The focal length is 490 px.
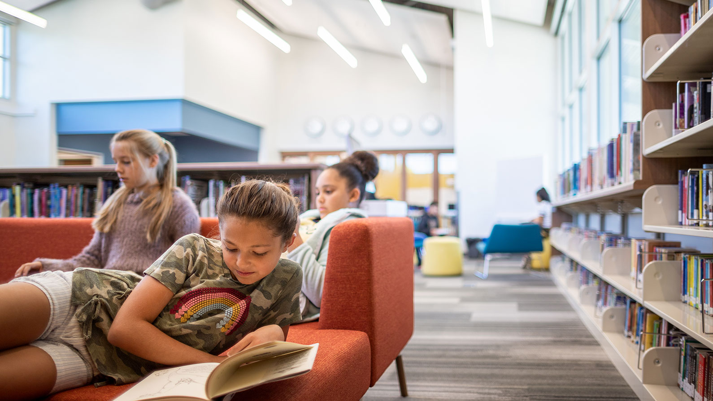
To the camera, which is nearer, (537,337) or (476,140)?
(537,337)

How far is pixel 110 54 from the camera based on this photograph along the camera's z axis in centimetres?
756

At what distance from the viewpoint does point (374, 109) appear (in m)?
10.6

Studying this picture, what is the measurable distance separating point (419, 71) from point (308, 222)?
804cm

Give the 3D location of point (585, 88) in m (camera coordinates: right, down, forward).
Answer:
(2.62, -1.28, 5.64)

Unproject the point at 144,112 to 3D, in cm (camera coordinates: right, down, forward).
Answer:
(-320, -133, 746)

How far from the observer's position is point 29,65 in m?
7.65

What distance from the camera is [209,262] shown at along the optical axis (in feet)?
3.86

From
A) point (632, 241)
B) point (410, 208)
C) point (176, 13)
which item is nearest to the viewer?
point (632, 241)

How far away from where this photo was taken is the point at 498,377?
2291 millimetres

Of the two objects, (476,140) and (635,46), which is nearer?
(635,46)

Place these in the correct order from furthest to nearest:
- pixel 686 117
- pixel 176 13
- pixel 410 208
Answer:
pixel 410 208 → pixel 176 13 → pixel 686 117

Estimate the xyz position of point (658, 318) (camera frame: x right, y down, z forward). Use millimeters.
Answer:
(1297, 505, 2121)

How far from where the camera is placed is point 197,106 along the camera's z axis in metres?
7.87

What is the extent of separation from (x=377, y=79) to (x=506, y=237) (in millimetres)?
6005

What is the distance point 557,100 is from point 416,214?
11.4ft

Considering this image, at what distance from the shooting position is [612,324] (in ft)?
8.92

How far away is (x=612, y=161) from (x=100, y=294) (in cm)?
276

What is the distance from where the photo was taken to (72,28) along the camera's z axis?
7664 mm

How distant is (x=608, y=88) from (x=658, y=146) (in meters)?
3.03

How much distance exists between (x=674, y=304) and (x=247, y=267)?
1.72 meters

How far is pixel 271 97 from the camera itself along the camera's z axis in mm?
10617

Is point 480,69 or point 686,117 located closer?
point 686,117
